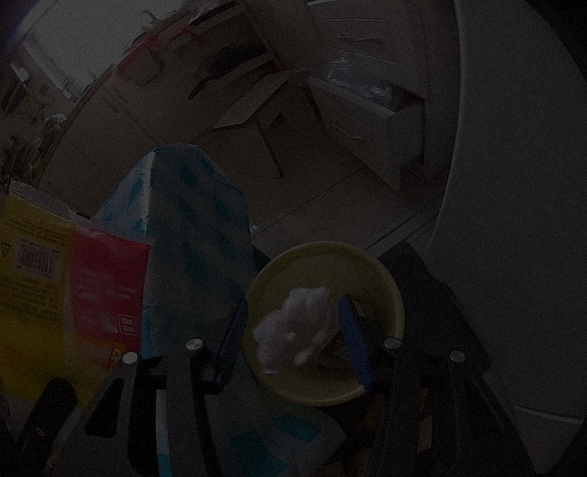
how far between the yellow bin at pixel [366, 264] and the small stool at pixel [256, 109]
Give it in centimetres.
56.2 centimetres.
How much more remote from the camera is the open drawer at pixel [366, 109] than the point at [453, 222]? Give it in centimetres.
11.4 centimetres.
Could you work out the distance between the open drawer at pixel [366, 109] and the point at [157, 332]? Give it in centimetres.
46.1 centimetres.
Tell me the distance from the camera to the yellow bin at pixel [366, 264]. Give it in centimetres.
27.9 centimetres.
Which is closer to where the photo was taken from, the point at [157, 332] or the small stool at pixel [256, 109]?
The point at [157, 332].
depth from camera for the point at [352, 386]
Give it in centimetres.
22.6 centimetres.
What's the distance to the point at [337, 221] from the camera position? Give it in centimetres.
61.6 centimetres.
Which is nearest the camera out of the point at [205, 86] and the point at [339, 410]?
The point at [339, 410].
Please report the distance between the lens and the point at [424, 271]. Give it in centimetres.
45.9 centimetres.
